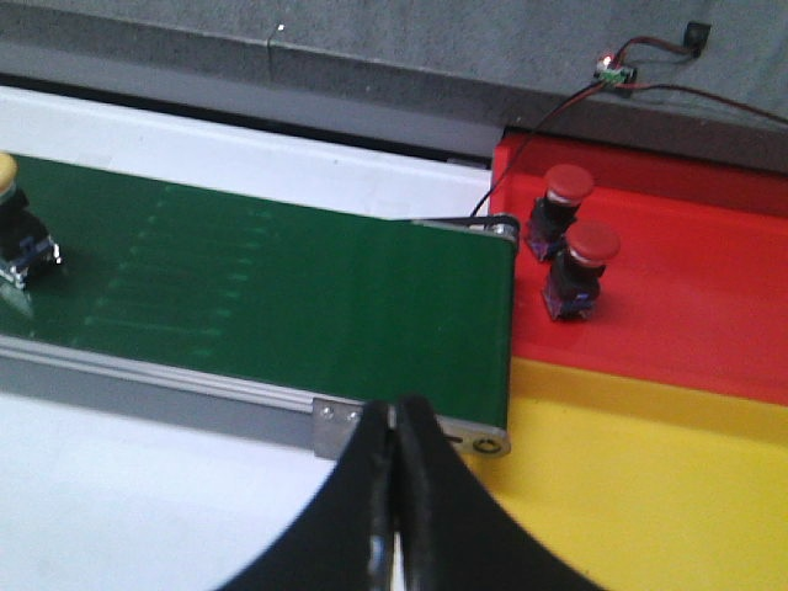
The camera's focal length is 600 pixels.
Counting pixel columns from the left edge, does the red button at pixel (570, 181) come before the middle column?
no
If the red button at pixel (570, 181) were pushed to the right in the image, would it end up nearer the photo's centre?
no
If this image were projected onto a see-through screen, is the red tray at pixel (691, 314) on the right or left for viewers on the projector's side?
right
